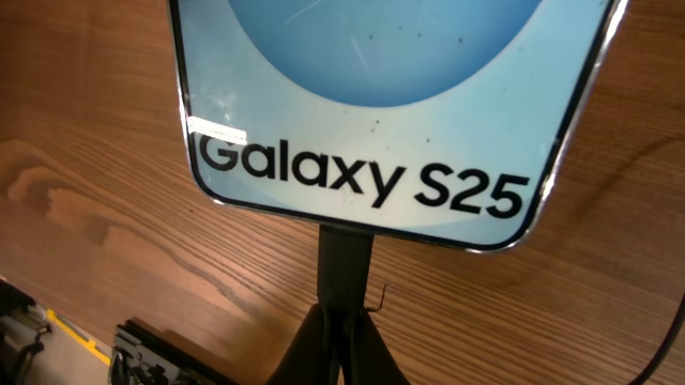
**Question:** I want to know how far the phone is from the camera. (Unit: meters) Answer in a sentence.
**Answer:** The range from the camera to the phone is 0.062 meters.

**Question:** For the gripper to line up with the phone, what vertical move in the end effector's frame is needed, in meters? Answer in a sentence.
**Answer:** In the wrist view, the vertical jog that puts the tool tip in line with the phone is 0.058 meters up.

